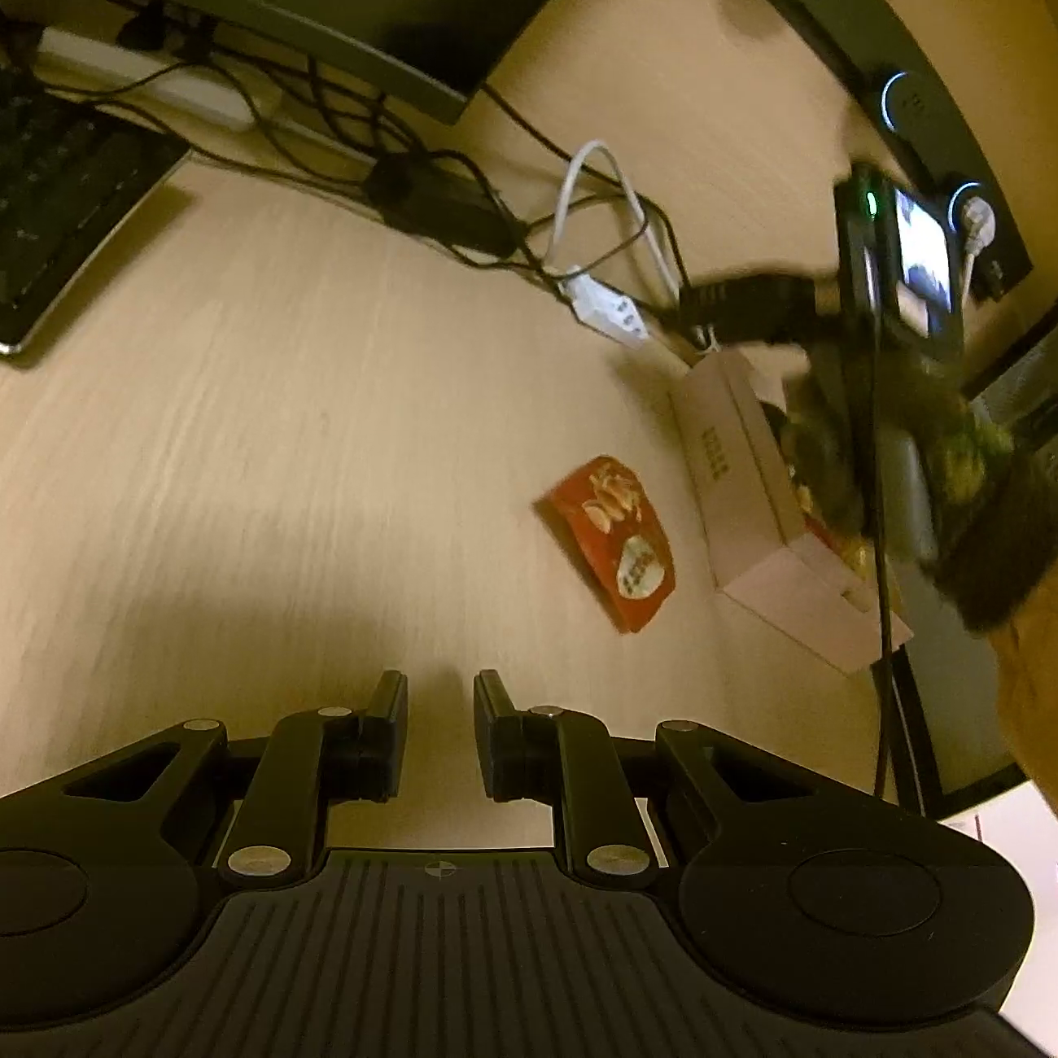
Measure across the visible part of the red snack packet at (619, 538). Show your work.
Real size ≈ 7.3 cm
Opposite edges: (579, 468), (659, 607)
Size in the image = √((659 - 579)² + (607 - 468)²) = 160 px
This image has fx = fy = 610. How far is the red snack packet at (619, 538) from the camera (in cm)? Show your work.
Depth = focal length · real size / size in the image = 610 · 7.3 / 160 = 27.8 cm
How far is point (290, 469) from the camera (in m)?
0.197
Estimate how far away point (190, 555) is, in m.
0.161
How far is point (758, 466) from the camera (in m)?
0.333
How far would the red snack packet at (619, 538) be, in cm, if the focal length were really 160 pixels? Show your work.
Depth = focal length · real size / size in the image = 160 · 7.3 / 160 = 7.3 cm
